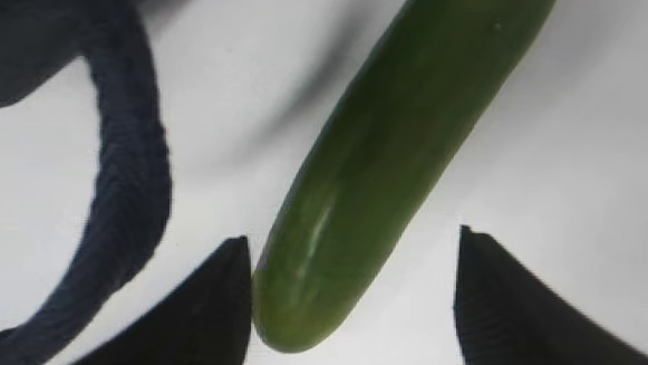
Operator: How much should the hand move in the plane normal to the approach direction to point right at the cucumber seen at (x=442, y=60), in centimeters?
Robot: 2.8 cm to the right, 3.1 cm up.
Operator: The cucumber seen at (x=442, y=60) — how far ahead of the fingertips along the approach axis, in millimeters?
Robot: 65 mm.
